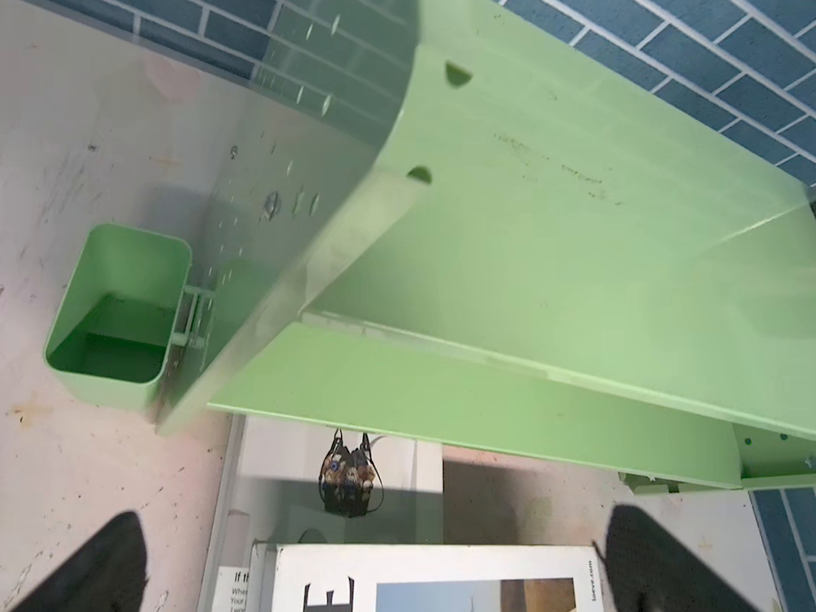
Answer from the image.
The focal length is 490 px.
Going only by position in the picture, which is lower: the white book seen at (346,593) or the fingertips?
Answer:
the white book seen at (346,593)
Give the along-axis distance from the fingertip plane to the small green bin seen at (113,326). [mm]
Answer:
244
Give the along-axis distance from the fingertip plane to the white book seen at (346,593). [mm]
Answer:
117
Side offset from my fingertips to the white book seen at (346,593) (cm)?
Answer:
left by 1.4
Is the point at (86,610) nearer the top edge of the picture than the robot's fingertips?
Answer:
no
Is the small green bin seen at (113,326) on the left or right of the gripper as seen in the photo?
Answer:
left
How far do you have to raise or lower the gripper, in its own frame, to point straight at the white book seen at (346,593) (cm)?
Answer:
down by 22.0
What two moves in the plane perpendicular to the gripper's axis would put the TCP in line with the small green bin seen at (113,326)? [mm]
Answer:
left by 191 and down by 126
